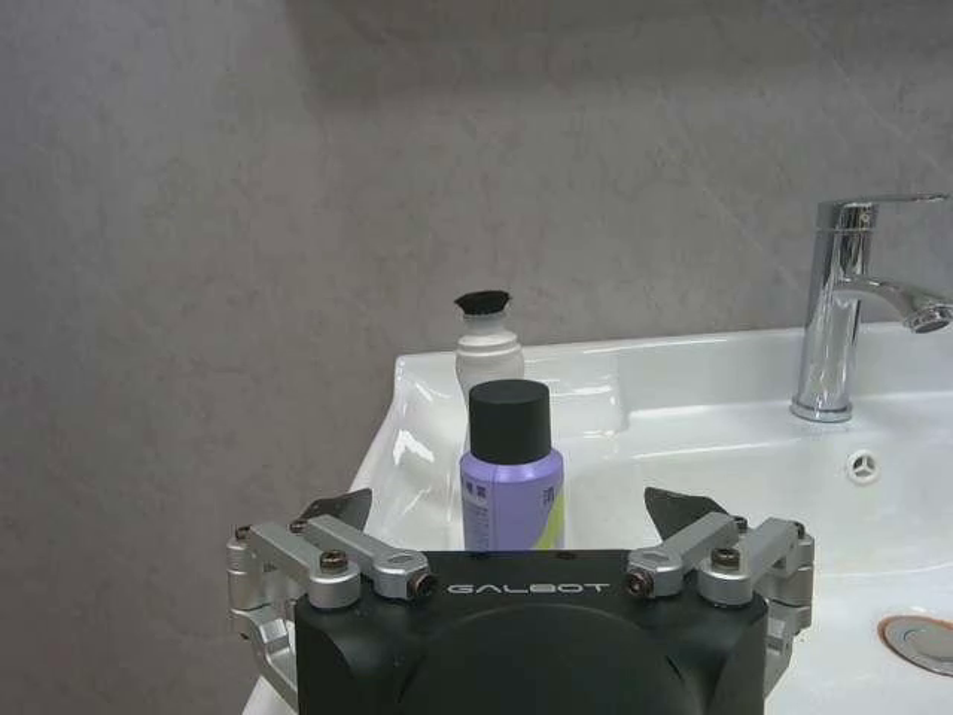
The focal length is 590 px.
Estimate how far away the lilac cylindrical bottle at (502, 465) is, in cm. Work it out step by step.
Actual size ≈ 4.2 cm
Edges: (460, 465), (563, 465)
Apparent size = 563 - 460 = 103 px
Depth = focal length · actual size / apparent size = 590 · 4.2 / 103 = 24.1 cm
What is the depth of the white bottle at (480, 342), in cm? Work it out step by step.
Actual size ≈ 3.6 cm
Edges: (457, 348), (516, 334)
Apparent size = √((516 - 457)² + (348 - 334)²) = 61 px
Depth = focal length · actual size / apparent size = 590 · 3.6 / 61 = 34.8 cm
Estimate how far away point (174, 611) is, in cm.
65.1
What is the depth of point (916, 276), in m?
0.577
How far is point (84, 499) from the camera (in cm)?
61.6
